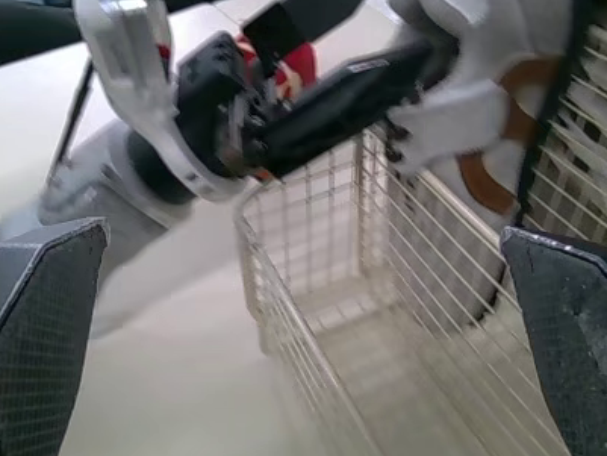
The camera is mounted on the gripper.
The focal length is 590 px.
<question>At what distance from the camera does the point at (x=582, y=34) appear (cm)? Reply in plain English.</question>
<answer>Estimated at 21.1cm.</answer>
<question>For the log: distance between the point at (x=308, y=276) and the point at (x=582, y=34) (cm)? Reply in plain English.</question>
<answer>I'd say 21.8cm.</answer>
<question>How much further away from here is the point at (x=308, y=276) than the point at (x=485, y=193) (cm)? Reply in plain English.</question>
<answer>My estimate is 14.5cm.</answer>
<question>how far away is the point at (x=414, y=240) from the camera in this shot
Measure in cm. Reply in plain English.</question>
<answer>I'd estimate 26.2cm.</answer>
<question>Tell me which of the point at (x=309, y=437) and the point at (x=544, y=240) sits nearer to the lens. Reply in plain English.</question>
<answer>Closer: the point at (x=544, y=240)</answer>
<question>Distance between the point at (x=309, y=437) and the point at (x=76, y=256) please
Measure in cm. Reply in plain English.</question>
<answer>Roughly 23.9cm.</answer>
<question>What's the distance from my viewpoint to the point at (x=76, y=256) (cm)? Reply in plain English.</question>
<answer>Estimated at 8.8cm.</answer>
